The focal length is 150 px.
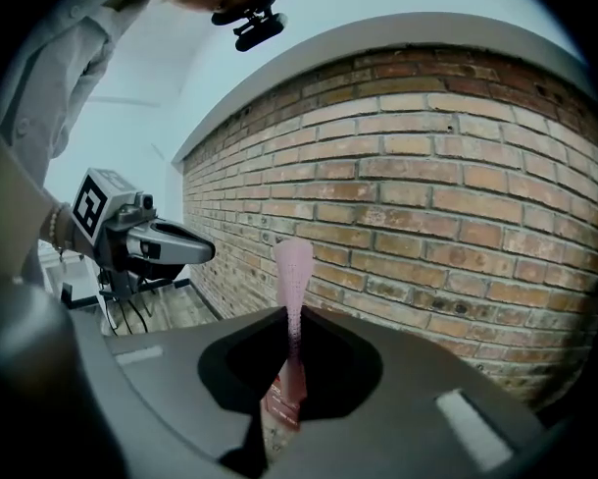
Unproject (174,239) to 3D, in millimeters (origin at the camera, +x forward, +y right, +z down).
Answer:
(145, -148, 0)

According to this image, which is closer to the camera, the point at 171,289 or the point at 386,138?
the point at 386,138

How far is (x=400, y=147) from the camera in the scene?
0.27 meters

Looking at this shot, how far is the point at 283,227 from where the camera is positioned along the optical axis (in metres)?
0.51

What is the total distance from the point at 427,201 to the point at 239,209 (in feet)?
2.28

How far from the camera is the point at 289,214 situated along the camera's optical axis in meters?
0.49

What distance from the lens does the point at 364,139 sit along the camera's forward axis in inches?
12.30

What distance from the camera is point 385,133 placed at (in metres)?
0.28

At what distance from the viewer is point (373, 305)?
1.181ft

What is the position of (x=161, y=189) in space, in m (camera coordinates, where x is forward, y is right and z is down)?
(1.194, -1.487, -0.527)

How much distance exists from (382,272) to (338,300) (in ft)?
0.53

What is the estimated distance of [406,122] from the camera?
24.4 centimetres

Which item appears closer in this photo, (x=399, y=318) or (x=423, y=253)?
(x=423, y=253)

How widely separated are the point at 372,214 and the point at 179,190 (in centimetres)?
187.6

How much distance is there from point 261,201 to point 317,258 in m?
0.32

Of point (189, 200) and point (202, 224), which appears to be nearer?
point (202, 224)

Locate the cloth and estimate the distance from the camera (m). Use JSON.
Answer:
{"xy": [292, 283], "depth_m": 0.103}

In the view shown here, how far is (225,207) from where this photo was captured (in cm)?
74.4
